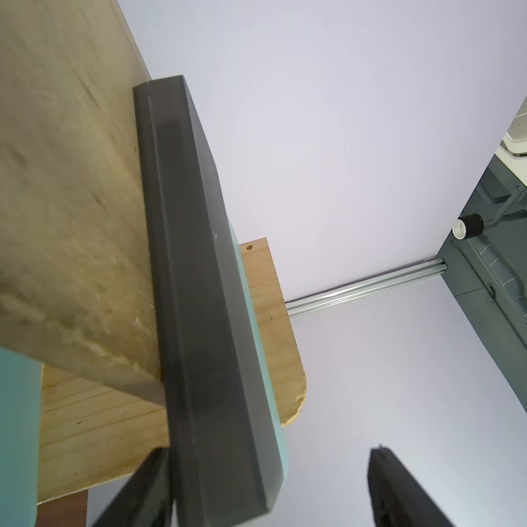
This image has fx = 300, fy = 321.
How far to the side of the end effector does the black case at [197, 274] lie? Left by 1.3 in.
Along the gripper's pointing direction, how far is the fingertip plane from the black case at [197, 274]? 1.7 in.
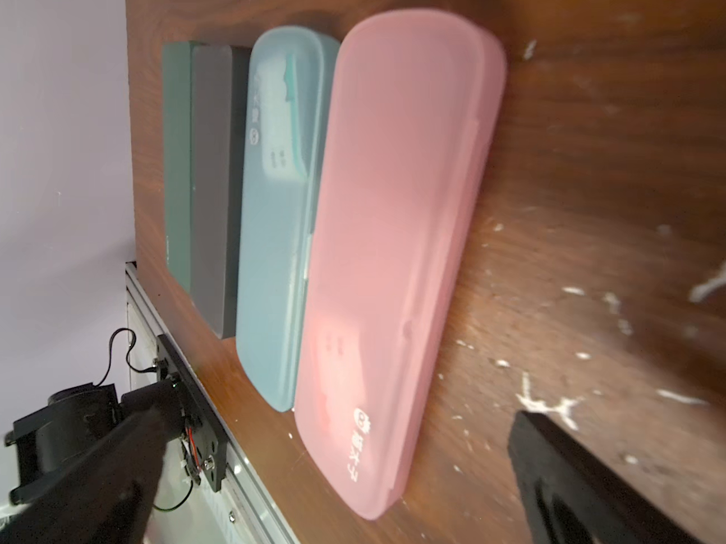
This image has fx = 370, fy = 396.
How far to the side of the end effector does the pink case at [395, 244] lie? Right by 1.1 in.
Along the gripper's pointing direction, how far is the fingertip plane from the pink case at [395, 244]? 2.9 in.
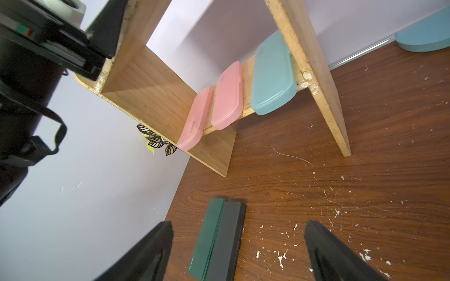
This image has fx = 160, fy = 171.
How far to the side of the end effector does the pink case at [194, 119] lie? Left by 4.0 in.
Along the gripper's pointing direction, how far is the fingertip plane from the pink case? 13.0 in.
